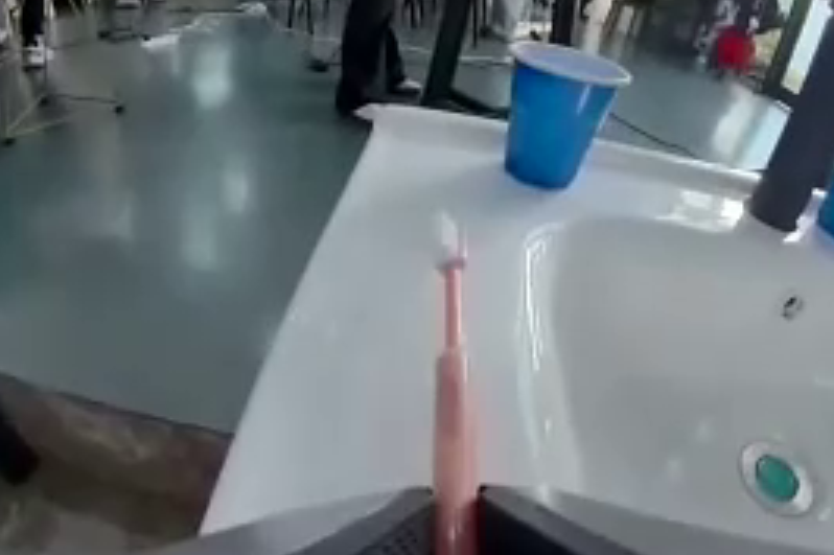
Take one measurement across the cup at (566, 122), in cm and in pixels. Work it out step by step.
Actual size: about 8.6 cm
Opposite edges: (563, 185), (571, 47)
Apparent size = sqrt((571 - 563)^2 + (185 - 47)^2) = 138 px
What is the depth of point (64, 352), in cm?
66.1
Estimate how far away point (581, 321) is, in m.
0.251
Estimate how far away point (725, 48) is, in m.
3.747
